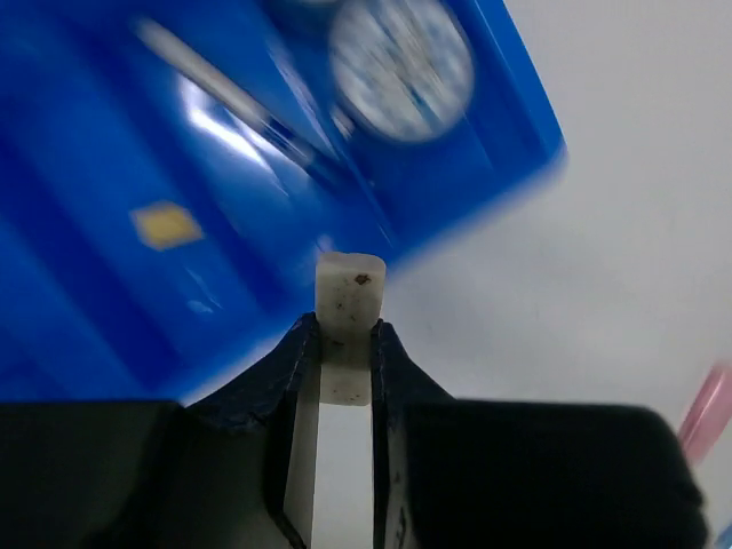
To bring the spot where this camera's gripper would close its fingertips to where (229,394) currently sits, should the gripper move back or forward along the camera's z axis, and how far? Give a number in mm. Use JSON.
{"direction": "back", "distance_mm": 66}

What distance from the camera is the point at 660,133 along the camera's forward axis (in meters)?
0.30

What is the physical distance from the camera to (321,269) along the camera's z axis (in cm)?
12.3

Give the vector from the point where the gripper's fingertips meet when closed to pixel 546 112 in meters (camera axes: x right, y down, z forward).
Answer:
(0.090, -0.094, 0.059)

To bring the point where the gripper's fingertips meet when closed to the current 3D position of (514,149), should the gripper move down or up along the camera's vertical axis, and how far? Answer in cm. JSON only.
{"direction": "up", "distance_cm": 8.5}

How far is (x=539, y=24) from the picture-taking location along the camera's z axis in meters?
0.28

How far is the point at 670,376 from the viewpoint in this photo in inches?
13.32

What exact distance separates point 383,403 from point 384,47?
177 millimetres

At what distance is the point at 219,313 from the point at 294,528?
0.23 meters

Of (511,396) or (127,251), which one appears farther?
(511,396)

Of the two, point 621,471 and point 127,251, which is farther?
point 127,251

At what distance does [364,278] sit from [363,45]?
0.13m

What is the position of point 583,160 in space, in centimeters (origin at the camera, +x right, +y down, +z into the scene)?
(14.5, -7.8, 29.6)

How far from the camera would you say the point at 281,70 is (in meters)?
0.27

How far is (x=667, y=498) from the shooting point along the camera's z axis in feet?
0.10

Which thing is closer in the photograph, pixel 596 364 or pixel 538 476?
pixel 538 476

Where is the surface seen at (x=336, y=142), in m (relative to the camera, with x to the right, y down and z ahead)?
(-0.018, -0.083, 0.275)

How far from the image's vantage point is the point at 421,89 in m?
0.21

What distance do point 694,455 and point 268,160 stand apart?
0.39m

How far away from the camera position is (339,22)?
0.20 m

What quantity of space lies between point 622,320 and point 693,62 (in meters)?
0.18

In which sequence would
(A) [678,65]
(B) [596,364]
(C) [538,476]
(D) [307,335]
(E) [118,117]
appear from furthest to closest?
(B) [596,364], (A) [678,65], (E) [118,117], (D) [307,335], (C) [538,476]

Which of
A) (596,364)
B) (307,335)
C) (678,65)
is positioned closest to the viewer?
(307,335)

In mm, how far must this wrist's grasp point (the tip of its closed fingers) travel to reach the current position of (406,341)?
172

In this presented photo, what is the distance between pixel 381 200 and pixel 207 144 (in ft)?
0.37

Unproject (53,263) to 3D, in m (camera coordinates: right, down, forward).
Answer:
(-0.174, -0.008, 0.247)

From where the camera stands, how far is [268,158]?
27.6 centimetres
